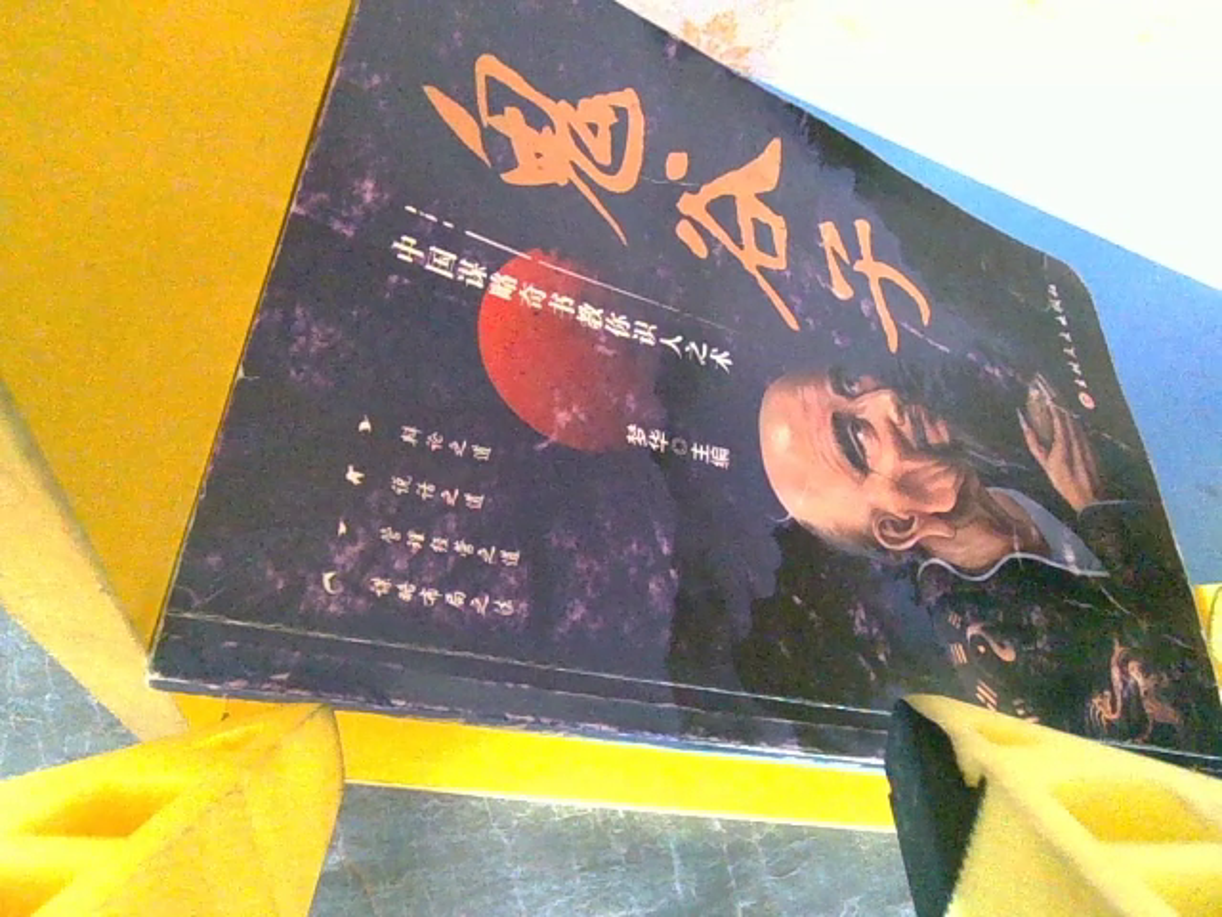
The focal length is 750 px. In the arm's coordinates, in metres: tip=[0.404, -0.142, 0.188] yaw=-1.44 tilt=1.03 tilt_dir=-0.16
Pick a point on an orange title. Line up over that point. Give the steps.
Orange title: at (737, 214)
Spot straight below the gripper: (377, 824)
Error right in the image ≈ 0.034 m
Error up in the image ≈ 0.113 m
Image right, in the arm's axes = (cos(yaw), sin(yaw)) = (cos(-1.44), sin(-1.44)) = (0.130, -0.991)
Image up, in the arm's axes = (-sin(yaw), cos(yaw)) = (0.991, 0.130)
Move = error right * image right + error up * image up = 0.034 * (0.130, -0.991) + 0.113 * (0.991, 0.130) = (0.116, -0.019) m
Target = tip + move = (0.404, -0.142) + (0.116, -0.019) = (0.520, -0.161) m
Distance to move = sqrt(0.116^2 + (-0.019)^2) = 0.118 m
Lined up already (within 0.02 m)? 0.118 >= 0.02, so no
